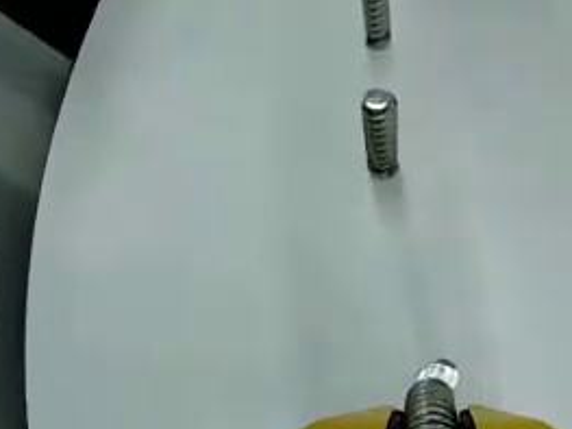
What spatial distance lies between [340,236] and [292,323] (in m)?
0.049

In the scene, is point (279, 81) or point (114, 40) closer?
point (279, 81)

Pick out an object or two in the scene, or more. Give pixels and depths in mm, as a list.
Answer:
- spring (429, 412): 116 mm

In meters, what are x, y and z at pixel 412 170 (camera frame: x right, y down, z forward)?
(0.065, -0.023, 0.231)

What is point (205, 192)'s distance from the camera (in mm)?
257

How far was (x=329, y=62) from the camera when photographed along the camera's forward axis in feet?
0.903

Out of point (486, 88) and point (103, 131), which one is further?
point (103, 131)

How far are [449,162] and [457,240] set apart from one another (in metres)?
0.044

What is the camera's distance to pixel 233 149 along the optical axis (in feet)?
0.869

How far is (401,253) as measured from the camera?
0.705ft

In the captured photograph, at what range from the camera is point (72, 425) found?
0.223 metres

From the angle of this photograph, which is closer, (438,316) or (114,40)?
(438,316)

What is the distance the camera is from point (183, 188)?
26.3 centimetres

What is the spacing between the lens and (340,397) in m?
0.196

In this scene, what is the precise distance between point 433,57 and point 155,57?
19.8cm

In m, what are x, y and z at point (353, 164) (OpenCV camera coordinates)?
(0.035, -0.026, 0.241)

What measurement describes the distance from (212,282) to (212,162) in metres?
0.070

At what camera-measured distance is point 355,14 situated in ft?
0.949
